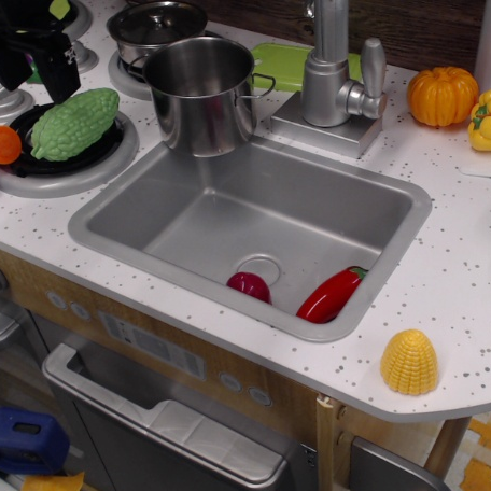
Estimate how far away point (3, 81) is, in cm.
53.6
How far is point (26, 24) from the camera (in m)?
0.48
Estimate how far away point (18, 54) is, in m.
0.54
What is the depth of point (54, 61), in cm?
49.1
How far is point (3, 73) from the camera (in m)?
0.53
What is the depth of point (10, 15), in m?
0.47
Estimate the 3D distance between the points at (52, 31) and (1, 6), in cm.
4.0
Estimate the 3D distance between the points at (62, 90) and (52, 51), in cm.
3.5
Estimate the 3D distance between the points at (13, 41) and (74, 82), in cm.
5.2
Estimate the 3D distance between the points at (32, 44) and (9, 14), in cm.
2.7
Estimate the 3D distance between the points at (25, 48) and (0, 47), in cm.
3.5
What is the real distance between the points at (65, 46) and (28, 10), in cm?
4.0
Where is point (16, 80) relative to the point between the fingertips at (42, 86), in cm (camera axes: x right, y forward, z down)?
-2.4, 0.7, -0.7
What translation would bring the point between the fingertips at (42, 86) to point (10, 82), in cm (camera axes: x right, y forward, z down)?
-2.7, 0.2, -0.4
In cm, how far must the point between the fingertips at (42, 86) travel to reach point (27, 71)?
2.8
